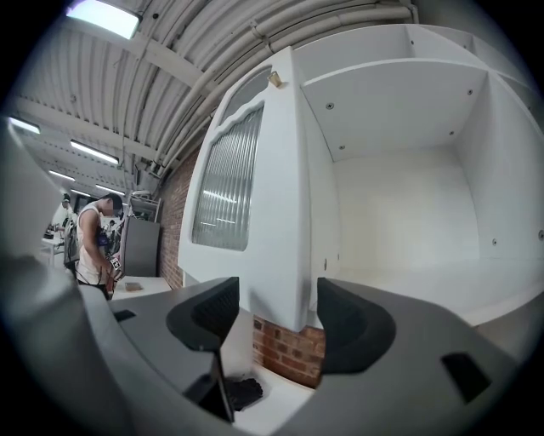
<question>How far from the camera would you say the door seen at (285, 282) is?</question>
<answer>0.087 meters</answer>
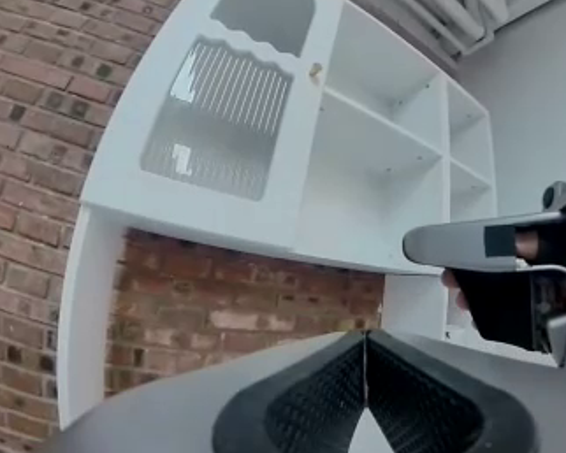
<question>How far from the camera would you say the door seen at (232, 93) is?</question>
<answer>0.408 meters</answer>
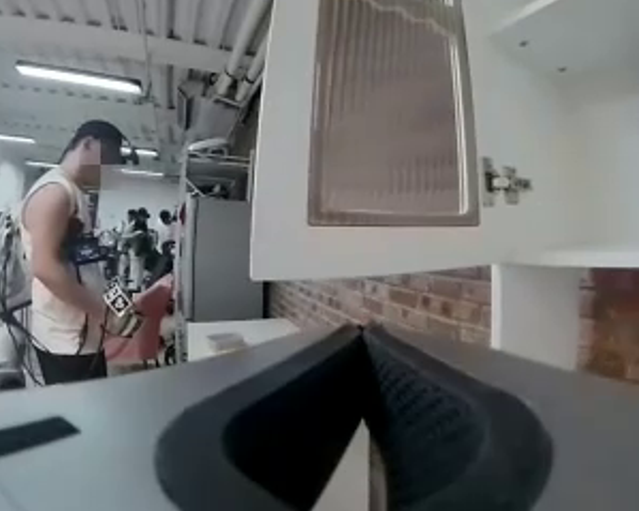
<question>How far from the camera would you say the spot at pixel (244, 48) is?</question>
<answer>1.946 meters</answer>
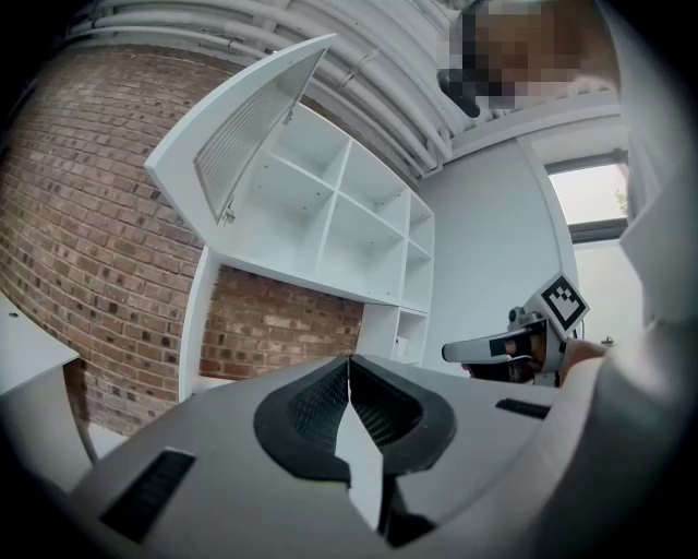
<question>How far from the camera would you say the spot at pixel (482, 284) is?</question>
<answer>0.901 meters</answer>
